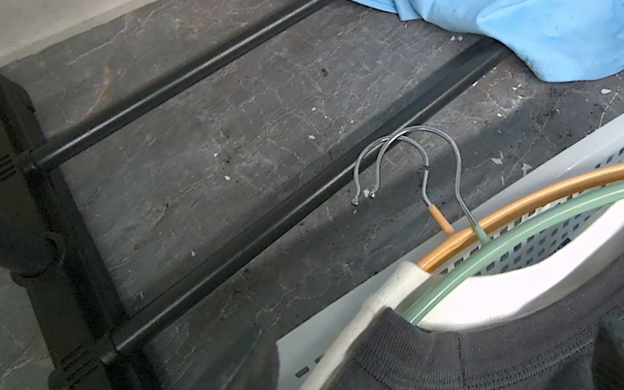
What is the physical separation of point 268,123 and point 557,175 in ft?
0.844

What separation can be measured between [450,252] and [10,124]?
37.2 cm

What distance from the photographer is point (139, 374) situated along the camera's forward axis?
0.354 meters

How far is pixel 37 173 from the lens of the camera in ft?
1.362

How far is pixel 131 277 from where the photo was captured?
15.79 inches

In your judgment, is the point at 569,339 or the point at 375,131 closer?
the point at 569,339

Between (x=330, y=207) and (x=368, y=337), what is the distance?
0.557 feet

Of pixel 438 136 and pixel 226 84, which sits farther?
pixel 226 84

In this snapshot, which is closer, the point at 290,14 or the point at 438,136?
the point at 438,136

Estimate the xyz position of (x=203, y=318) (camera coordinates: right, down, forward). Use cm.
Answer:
(-6.8, 7.6, 37.7)

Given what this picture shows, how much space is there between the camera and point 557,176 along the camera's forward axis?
24.5cm

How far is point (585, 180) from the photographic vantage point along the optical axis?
0.755ft

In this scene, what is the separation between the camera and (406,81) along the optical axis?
415 mm

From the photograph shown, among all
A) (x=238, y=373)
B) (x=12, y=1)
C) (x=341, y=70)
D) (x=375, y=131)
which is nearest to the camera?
(x=238, y=373)

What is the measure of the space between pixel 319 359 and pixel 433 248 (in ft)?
0.237

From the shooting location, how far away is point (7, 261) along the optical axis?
0.351 m

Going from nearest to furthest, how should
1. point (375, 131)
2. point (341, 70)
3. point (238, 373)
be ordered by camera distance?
point (238, 373)
point (375, 131)
point (341, 70)

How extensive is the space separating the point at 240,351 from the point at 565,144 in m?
0.348

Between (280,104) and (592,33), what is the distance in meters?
0.302

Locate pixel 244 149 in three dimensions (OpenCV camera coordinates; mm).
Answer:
(-53, -39, 422)

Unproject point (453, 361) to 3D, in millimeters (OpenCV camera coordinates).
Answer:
(66, 71, 223)

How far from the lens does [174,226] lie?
16.11 inches

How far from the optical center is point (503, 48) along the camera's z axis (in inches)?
15.22
